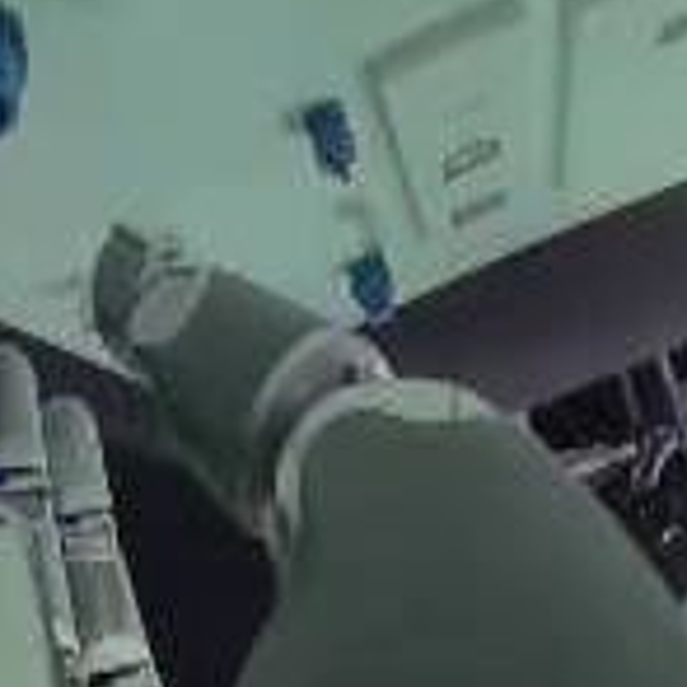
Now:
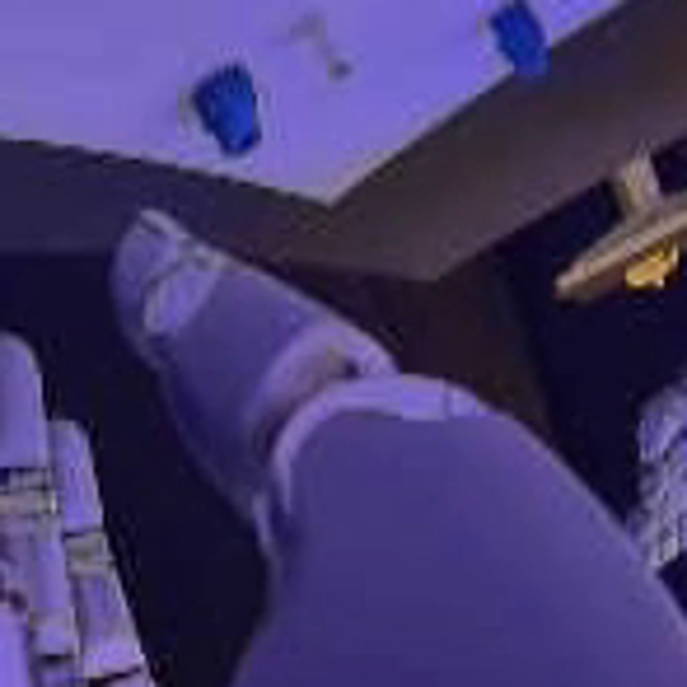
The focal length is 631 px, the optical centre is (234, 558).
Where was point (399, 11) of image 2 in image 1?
[254, 245]
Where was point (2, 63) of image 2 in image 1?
out of view
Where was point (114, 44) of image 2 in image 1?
out of view
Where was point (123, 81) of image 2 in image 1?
out of view
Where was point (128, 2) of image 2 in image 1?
out of view
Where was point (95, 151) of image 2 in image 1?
out of view
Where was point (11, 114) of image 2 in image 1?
out of view
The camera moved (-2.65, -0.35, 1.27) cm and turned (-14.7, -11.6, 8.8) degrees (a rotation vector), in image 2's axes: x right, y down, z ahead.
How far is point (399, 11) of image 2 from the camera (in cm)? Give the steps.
Same point in image 1: (254, 245)
Lens distortion: too large to triangulate
Depth by eye ≈ 19.3 cm
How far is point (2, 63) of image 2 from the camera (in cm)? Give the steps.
Same point in image 1: out of view, so can't triangulate
Depth by eye ≈ 14.3 cm
